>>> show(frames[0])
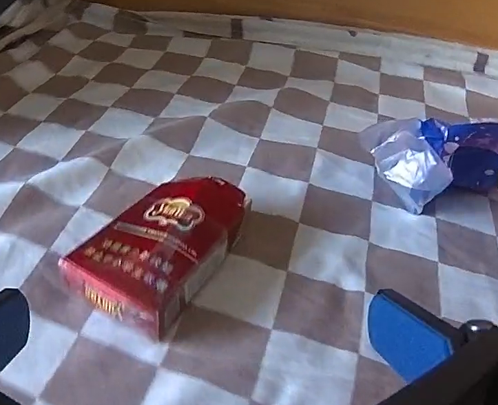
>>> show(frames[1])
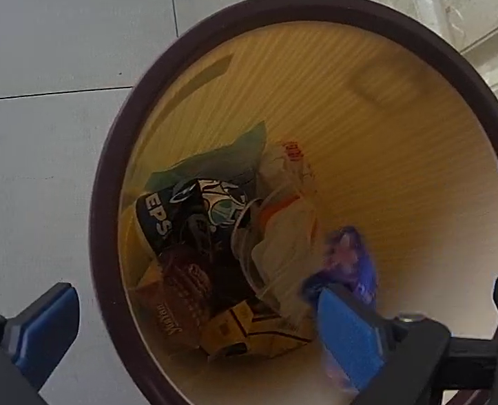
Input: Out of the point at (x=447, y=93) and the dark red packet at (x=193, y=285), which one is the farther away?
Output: the dark red packet at (x=193, y=285)
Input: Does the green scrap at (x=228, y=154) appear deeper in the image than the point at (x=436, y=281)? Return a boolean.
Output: true
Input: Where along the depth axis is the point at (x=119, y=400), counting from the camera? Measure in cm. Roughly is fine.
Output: 43 centimetres
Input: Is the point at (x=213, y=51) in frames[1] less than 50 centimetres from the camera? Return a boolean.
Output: true
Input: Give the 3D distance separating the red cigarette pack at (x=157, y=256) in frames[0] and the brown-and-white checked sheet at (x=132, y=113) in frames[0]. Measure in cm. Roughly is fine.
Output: 18 centimetres
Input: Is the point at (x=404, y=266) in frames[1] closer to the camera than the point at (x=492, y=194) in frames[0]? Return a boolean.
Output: false
